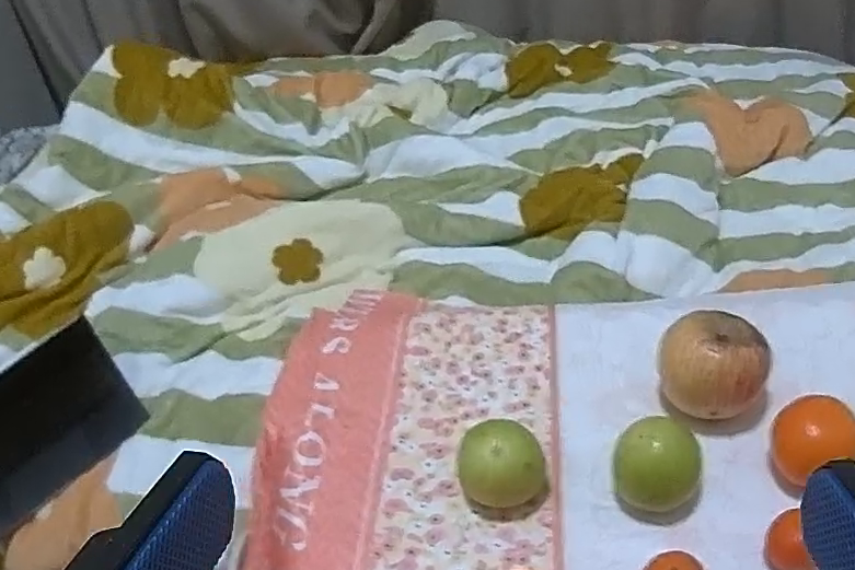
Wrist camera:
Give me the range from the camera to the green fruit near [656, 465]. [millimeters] 351 millimeters
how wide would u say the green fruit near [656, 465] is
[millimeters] 49 millimeters
